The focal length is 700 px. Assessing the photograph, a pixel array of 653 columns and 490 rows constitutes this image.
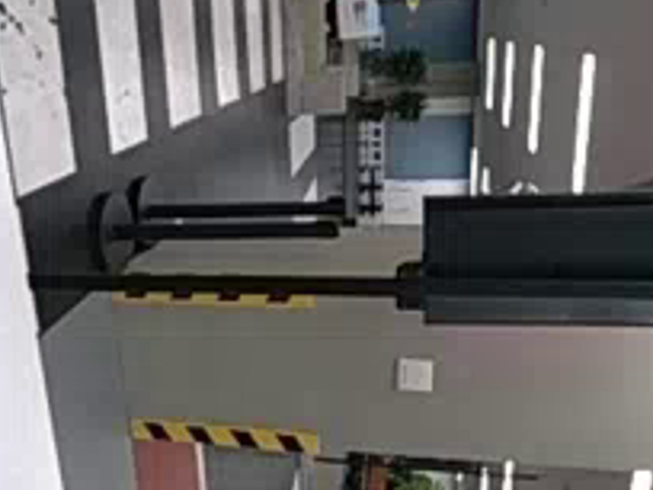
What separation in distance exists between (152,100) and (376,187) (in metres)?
10.71

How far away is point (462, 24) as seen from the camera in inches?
504.74

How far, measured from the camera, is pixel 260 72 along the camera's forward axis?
549.4 centimetres

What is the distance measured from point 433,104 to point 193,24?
10.04 metres

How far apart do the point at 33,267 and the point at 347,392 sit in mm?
1257

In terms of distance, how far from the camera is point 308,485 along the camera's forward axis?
8.11m

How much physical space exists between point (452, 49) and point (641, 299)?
11.94 m

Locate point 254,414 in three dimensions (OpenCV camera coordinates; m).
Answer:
(-0.293, 0.678, 2.741)

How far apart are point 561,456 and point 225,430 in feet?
4.14

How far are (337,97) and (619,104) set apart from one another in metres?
2.72

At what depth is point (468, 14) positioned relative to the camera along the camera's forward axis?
41.884 ft

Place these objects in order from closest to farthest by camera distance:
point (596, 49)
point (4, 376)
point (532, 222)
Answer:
point (4, 376)
point (532, 222)
point (596, 49)

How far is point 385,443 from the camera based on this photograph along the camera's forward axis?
270.8cm

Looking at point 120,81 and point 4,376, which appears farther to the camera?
point 120,81

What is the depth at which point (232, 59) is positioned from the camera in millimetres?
4551

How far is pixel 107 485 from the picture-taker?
2641 millimetres

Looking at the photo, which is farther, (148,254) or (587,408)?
(148,254)

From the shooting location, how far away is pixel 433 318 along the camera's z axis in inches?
73.76

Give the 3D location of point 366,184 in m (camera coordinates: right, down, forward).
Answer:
(0.715, -1.171, 13.657)

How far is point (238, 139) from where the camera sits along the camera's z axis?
15.708 ft

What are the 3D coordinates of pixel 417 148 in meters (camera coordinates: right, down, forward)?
(1.663, -1.816, 13.541)

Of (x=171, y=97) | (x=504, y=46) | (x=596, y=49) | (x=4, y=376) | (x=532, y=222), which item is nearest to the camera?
(x=4, y=376)
